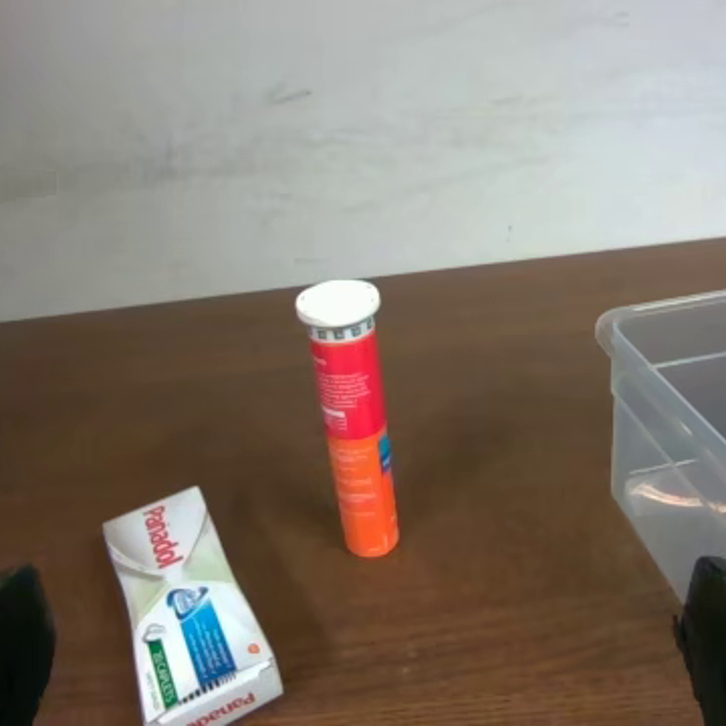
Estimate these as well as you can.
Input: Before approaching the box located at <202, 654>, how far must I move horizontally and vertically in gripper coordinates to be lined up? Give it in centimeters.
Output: The in-plane displacement from the gripper axis to the box located at <202, 654> amounts to 6.5 cm to the left and 13.7 cm down.
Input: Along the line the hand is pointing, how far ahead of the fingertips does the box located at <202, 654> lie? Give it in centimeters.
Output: 10.4 cm or so.
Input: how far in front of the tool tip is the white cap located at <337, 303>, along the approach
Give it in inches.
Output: Approx. 7.1 in.
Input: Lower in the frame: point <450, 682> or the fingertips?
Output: In the frame, point <450, 682> appears lower than the fingertips.
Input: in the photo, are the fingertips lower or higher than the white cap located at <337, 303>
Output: In the photo, the fingertips appear lower than the white cap located at <337, 303>.
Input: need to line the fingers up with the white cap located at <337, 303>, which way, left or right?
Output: Left, as far as I can tell.
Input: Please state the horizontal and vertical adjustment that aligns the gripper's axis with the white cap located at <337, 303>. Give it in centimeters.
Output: To line the gripper up with the white cap located at <337, 303> in its own frame, it should move 1.4 cm to the left and 2.3 cm down.
